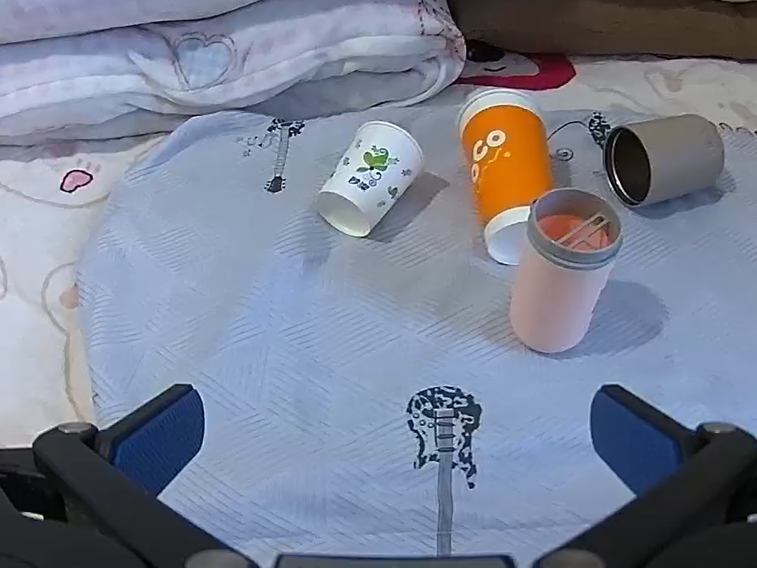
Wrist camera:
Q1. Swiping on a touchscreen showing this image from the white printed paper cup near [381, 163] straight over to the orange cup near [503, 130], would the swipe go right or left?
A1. right

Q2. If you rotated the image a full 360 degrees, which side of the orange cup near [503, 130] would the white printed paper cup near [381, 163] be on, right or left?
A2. left

